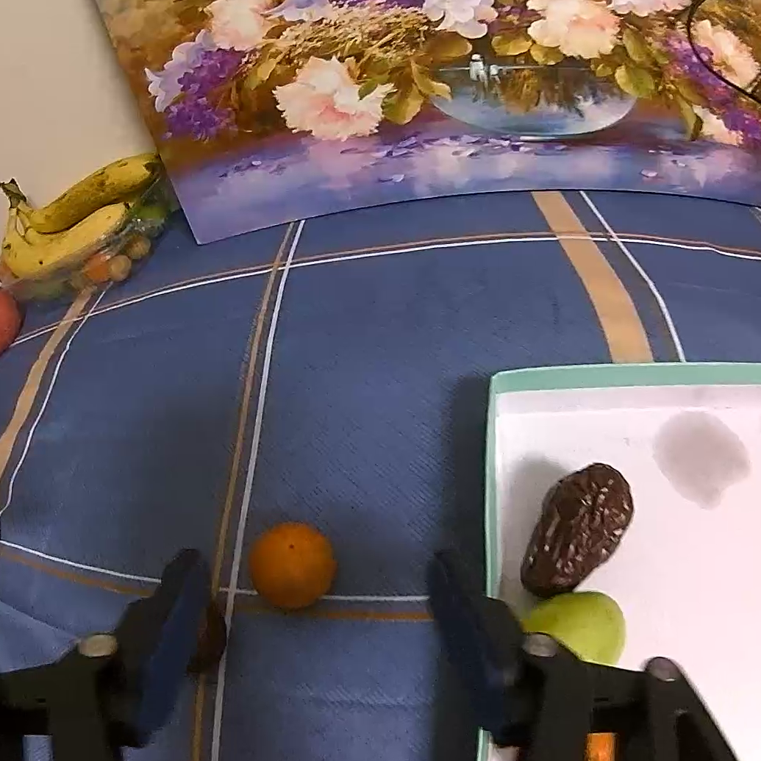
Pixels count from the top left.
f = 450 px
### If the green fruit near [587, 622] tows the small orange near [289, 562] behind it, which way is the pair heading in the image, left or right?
right

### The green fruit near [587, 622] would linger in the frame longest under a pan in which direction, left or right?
right

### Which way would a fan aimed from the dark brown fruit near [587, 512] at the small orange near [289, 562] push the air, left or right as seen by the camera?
left

